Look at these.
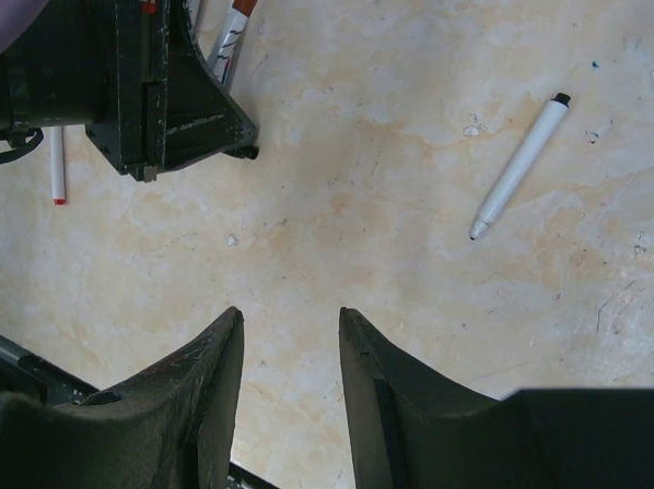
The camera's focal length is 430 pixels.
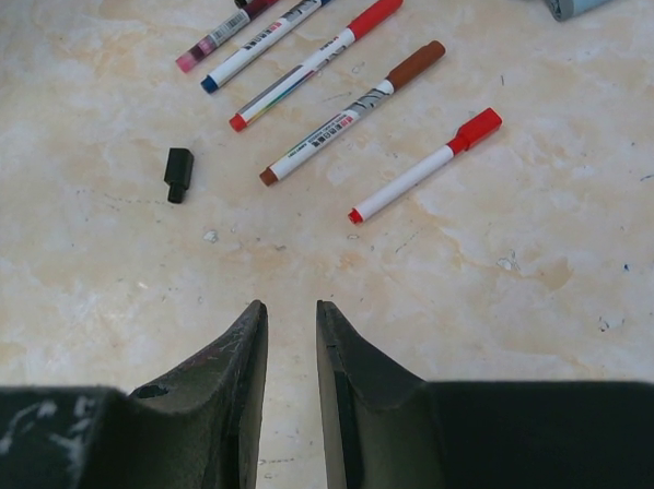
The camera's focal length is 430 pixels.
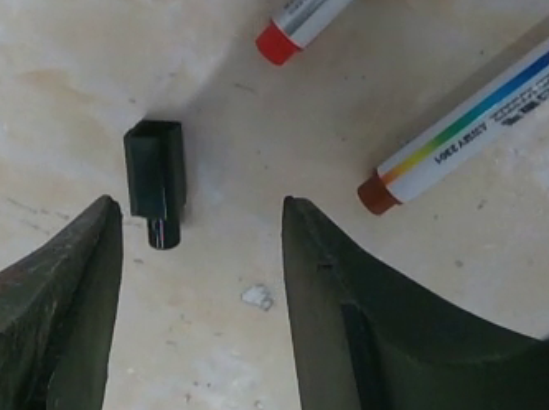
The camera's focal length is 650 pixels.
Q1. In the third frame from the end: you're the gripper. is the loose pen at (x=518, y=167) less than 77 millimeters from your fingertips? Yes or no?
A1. No.

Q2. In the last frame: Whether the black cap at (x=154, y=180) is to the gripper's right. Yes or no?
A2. No.

